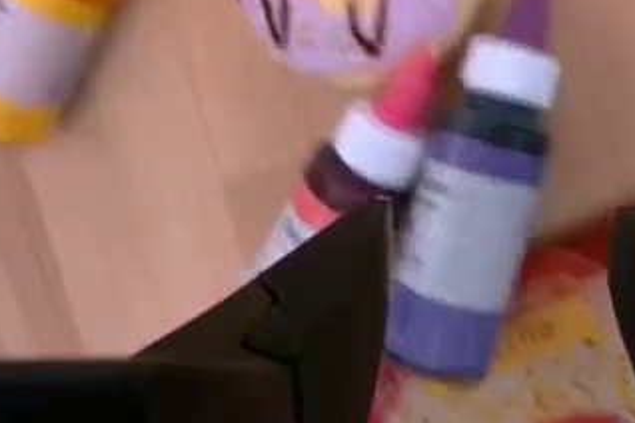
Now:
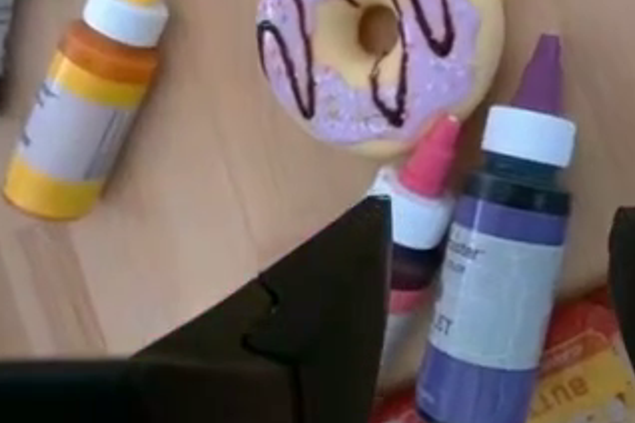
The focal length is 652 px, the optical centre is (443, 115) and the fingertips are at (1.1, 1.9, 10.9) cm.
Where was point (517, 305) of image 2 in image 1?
[490, 247]
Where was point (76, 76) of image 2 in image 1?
out of view
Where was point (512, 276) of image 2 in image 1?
[486, 217]
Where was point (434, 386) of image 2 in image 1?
[403, 326]
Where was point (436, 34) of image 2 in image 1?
out of view
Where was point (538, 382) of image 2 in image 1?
[505, 324]
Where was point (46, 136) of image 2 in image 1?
[1, 56]
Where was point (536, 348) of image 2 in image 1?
[506, 291]
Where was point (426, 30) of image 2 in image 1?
out of view
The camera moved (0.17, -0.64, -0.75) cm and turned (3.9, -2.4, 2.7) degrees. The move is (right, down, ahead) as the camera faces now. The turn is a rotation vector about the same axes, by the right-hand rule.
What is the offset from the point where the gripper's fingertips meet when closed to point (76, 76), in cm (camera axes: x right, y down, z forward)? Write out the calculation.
In image 1: out of view, so can't triangulate
Depth by eye ≈ 23.9 cm
Right of the camera ≈ -13.6 cm
Down from the camera ≈ -1.4 cm
From the fingertips = (right, down, depth) − fingertips = (-13.6, -1.4, 23.9) − (1.1, 1.9, 10.9) = (-14.7, -3.3, 13.0) cm
Between the fingers? no
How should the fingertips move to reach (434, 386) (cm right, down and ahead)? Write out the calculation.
In image 1: (403, 326)
Lens distortion: small
Corrected for the turn = (403, 326) rotated by (-3.9, 2.4, -2.7) degrees = (441, 377)
Parallax in y = 377 − 386 = -9 px, too small to triangulate
Depth by eye ≈ 18.8 cm
Right of the camera = (x − centre x) × depth / focal length = (434 − 443) × 18.8 / 652 = -0.3 cm
Down from the camera = (y − centre y) × depth / focal length = (386 − 115) × 18.8 / 652 = 7.8 cm
From the fingertips = (right, down, depth) − fingertips = (-0.3, 7.8, 18.8) − (1.1, 1.9, 10.9) = (-1.4, 5.9, 7.9) cm
Between the fingers? no
